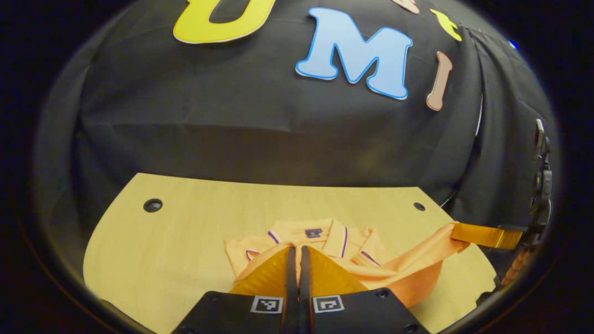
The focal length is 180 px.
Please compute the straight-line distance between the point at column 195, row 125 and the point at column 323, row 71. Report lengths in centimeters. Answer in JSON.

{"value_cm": 39.3}

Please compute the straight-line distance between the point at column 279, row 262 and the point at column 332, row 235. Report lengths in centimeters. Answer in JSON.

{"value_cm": 31.1}

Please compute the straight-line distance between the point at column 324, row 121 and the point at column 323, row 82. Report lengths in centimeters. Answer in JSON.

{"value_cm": 12.6}

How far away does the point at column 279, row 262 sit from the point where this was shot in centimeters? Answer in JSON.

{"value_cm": 10.7}

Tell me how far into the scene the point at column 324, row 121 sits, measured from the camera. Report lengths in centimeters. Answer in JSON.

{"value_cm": 48.8}

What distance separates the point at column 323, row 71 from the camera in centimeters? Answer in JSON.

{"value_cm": 41.5}

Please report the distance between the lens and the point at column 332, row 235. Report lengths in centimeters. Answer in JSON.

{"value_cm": 38.2}

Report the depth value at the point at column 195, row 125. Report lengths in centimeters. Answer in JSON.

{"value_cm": 43.1}

